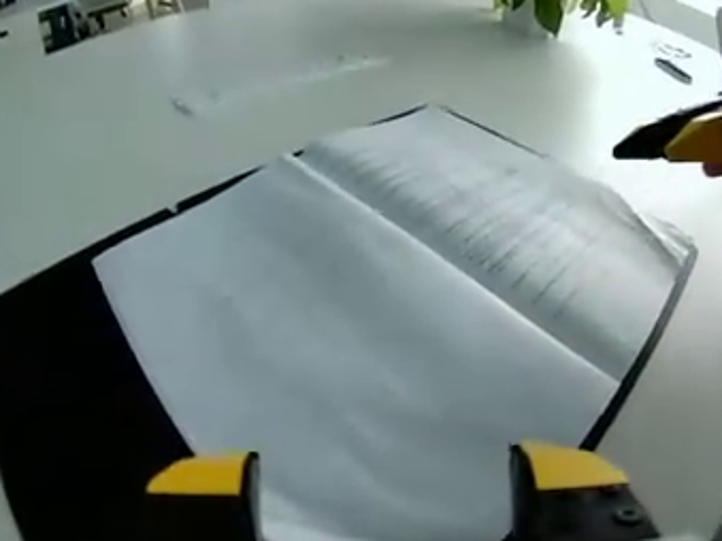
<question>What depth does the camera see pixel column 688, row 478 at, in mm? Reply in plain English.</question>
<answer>From where the picture was taken, pixel column 688, row 478 is about 175 mm away.</answer>
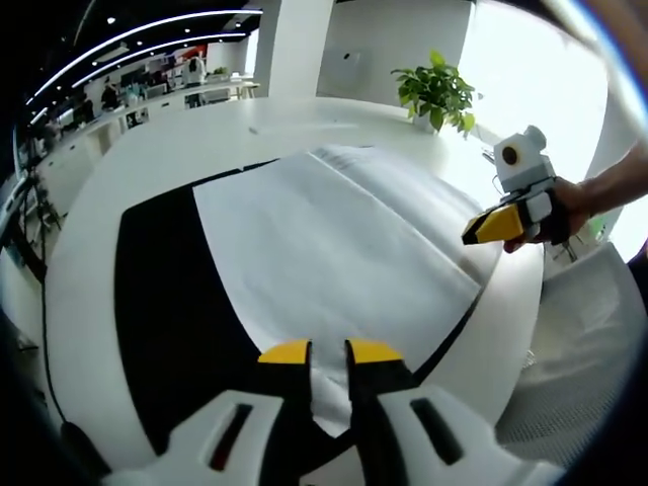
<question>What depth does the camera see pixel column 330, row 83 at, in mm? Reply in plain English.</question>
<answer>From where the picture was taken, pixel column 330, row 83 is about 2798 mm away.</answer>
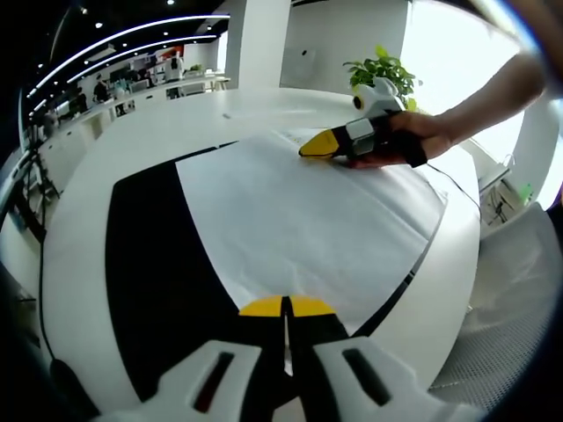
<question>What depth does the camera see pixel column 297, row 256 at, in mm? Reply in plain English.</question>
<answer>From where the picture was taken, pixel column 297, row 256 is about 148 mm away.</answer>
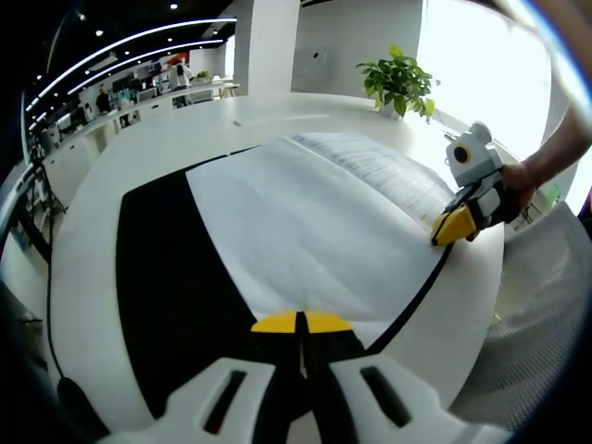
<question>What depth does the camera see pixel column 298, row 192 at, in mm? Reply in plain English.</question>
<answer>From where the picture was taken, pixel column 298, row 192 is about 216 mm away.</answer>
